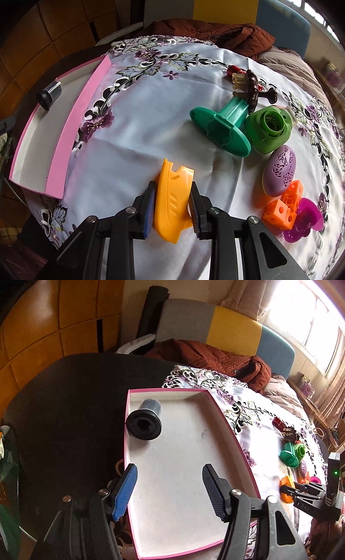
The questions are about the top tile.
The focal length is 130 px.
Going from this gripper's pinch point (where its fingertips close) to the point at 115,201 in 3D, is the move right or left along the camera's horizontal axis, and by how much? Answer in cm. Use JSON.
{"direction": "left", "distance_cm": 5.6}

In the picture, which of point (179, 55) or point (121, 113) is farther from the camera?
point (179, 55)

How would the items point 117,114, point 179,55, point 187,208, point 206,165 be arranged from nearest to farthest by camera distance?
point 187,208
point 206,165
point 117,114
point 179,55

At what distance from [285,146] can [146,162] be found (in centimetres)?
17.1

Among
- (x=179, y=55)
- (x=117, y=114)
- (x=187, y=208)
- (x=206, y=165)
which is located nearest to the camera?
(x=187, y=208)

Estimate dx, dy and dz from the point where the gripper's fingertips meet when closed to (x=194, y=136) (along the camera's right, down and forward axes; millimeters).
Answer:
(25, -52, 19)

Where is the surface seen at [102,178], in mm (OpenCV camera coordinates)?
(-74, 30, 127)

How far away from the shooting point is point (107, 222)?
68mm

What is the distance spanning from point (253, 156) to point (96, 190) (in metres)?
0.182

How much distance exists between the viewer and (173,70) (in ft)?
0.665

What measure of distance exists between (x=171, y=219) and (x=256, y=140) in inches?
4.59

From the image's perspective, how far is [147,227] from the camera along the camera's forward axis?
0.223 ft

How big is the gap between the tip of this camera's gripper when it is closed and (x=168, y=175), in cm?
2.9

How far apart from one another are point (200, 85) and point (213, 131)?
0.094 metres

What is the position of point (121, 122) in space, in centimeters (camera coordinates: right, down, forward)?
(-6.4, -3.5, 15.7)

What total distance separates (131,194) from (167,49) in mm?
321

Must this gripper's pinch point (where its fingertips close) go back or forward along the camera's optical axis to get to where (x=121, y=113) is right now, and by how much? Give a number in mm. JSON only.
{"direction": "forward", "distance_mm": 36}

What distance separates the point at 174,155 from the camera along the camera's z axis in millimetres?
138

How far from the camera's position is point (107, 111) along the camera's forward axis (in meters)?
0.171

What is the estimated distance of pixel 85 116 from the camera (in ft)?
0.566

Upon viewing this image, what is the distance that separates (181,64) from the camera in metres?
0.214

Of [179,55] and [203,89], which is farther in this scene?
[179,55]

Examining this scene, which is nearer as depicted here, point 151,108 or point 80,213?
point 80,213

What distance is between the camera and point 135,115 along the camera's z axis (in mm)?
161

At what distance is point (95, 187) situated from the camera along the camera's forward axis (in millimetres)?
122

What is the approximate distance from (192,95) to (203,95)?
17 millimetres

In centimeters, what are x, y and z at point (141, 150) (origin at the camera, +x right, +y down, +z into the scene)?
(-3.3, -0.1, 14.1)
